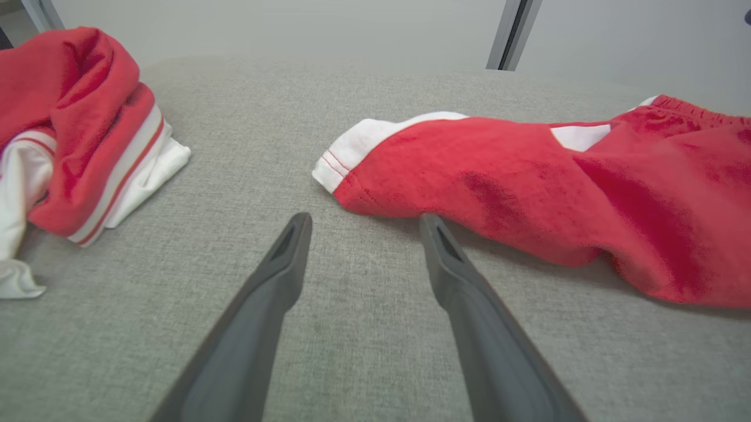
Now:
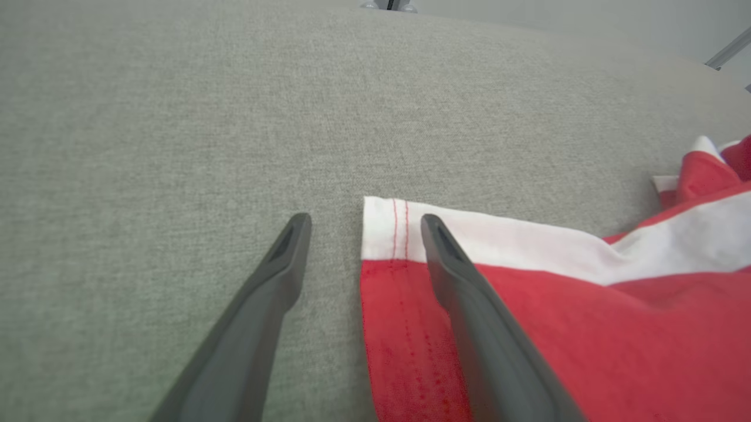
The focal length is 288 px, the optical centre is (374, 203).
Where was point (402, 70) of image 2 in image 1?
[509, 83]
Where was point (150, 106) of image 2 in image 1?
[384, 86]
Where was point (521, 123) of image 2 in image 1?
[589, 109]
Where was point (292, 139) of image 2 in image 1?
[451, 100]
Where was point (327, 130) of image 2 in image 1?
[468, 100]
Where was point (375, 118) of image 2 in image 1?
[494, 98]
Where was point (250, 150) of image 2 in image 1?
[431, 102]
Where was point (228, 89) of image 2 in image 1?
[417, 84]
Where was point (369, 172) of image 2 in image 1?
[491, 114]
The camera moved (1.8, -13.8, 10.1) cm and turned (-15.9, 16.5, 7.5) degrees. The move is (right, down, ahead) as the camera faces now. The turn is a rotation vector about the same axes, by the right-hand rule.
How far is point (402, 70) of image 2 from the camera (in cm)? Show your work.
In image 1: (509, 83)
Lens distortion: small
With the camera's turn undone = (509, 83) rotated by (15.9, -16.5, -7.5) degrees = (409, -23)
Disparity in y = -23 − 70 = -93 px
Pixels from centre = -23 − 203 = -226 px
Depth = (focal length × move down − pixels from centre × move ahead) ÷ disparity = (288 × (-13.8) − (-226) × 10.1) ÷ (-93) = (-3974.4 − (-2282.6)) ÷ (-93) = -1691.8 ÷ (-93) = 18.2 cm
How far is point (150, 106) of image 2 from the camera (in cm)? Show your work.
In image 1: (384, 86)
Lens distortion: small
With the camera's turn undone = (384, 86) rotated by (15.9, -16.5, -7.5) degrees = (268, -25)
Disparity in y = -25 − 106 = -131 px
Pixels from centre = -25 − 203 = -228 px
Depth = (focal length × move down − pixels from centre × move ahead) ÷ disparity = (288 × (-13.8) − (-228) × 10.1) ÷ (-131) = (-3974.4 − (-2302.8)) ÷ (-131) = -1671.6 ÷ (-131) = 12.8 cm
